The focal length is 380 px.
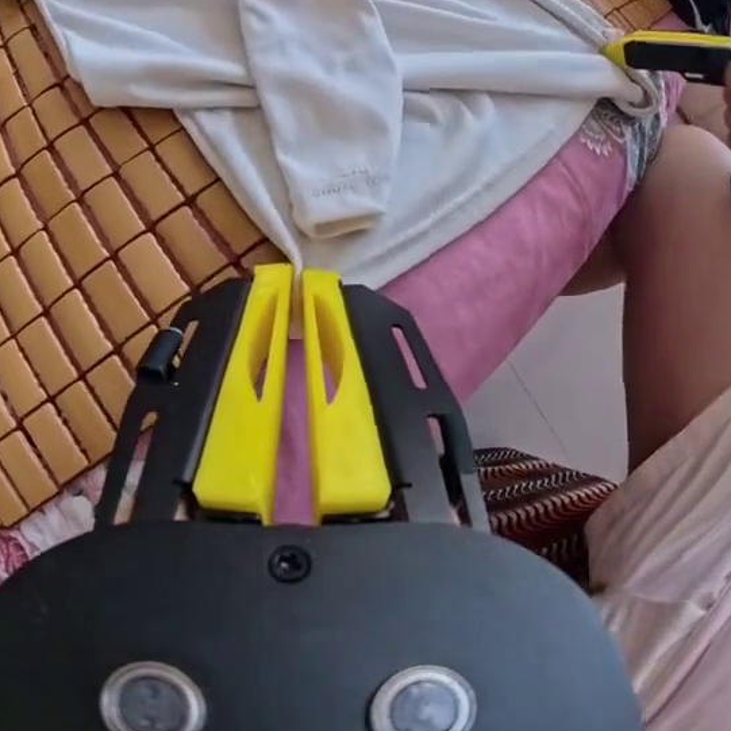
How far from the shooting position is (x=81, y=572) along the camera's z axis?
46mm

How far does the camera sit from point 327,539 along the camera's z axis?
0.189ft

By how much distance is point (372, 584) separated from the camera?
0.054m

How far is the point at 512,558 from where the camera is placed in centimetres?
5.9

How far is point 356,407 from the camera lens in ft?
0.274

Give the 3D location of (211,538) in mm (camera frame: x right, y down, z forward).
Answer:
(-22, 28, 54)

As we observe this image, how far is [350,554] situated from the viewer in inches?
2.22

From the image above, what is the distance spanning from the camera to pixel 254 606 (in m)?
0.049

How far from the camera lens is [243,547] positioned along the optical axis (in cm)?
5.4

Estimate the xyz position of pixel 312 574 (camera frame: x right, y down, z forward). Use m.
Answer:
(-0.007, 0.031, 0.054)

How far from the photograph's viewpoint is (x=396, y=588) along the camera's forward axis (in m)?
0.054
